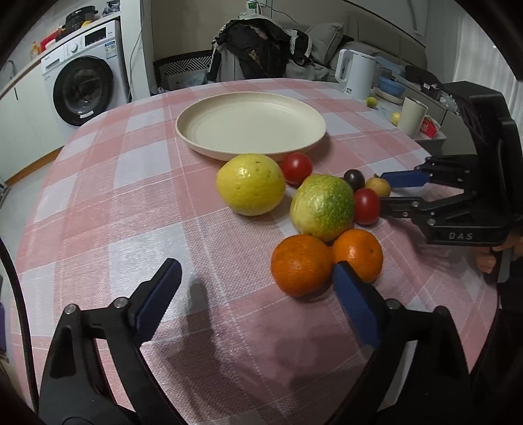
need width of the yellow lemon at (251,182)
Answer in a sentence.
The estimated width of the yellow lemon at (251,182) is 0.047 m.
Find the distance between the white kettle at (356,67) and the camera. Answer in a sentence.
From the viewpoint of this photo, the white kettle at (356,67) is 0.627 m away.
Estimate depth: the cream plate at (226,126). Answer in a sentence.
The scene depth at the cream plate at (226,126) is 0.264 m.
